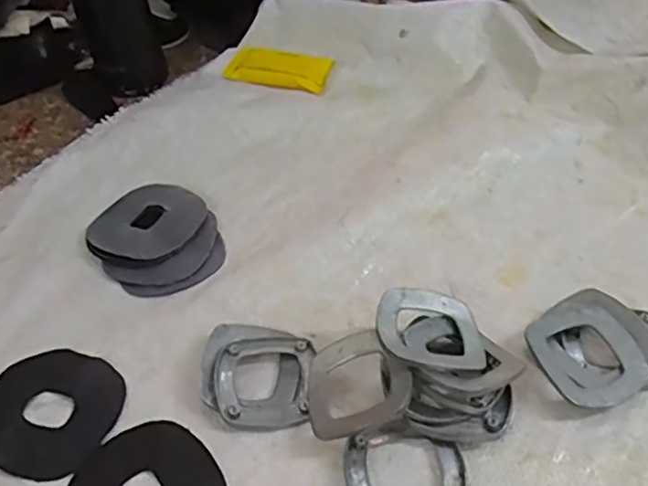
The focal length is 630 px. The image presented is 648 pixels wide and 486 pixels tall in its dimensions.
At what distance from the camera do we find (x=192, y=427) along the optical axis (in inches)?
14.29

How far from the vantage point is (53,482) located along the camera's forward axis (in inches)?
13.38

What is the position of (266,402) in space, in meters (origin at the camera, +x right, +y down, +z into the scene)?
(-0.033, 0.093, 0.368)

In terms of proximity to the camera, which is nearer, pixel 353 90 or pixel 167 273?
pixel 167 273

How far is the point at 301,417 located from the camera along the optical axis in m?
0.36

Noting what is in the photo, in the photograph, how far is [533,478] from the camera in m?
0.33

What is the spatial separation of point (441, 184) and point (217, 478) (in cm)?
26.6

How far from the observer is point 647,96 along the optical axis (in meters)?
0.52

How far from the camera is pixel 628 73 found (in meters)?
0.53

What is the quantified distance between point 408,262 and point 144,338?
0.602ft

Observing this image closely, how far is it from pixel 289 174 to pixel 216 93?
132 millimetres

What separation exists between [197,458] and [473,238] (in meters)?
0.24

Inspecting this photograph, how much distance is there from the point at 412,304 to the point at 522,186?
0.559 feet

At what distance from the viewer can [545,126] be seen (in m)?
0.52

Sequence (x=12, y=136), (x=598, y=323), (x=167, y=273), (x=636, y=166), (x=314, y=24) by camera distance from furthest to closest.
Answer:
(x=314, y=24), (x=12, y=136), (x=636, y=166), (x=167, y=273), (x=598, y=323)

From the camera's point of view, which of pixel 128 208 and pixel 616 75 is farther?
pixel 616 75

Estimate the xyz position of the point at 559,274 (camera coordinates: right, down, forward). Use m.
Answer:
(0.158, 0.021, 0.425)

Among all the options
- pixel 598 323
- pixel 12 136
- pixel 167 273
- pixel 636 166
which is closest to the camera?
pixel 598 323

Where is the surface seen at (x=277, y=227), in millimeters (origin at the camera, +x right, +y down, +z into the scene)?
(-35, -12, 472)

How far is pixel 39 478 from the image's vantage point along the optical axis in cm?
34.2

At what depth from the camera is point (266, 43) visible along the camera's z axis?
0.64m

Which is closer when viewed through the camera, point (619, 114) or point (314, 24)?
point (619, 114)

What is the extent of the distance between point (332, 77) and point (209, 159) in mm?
158
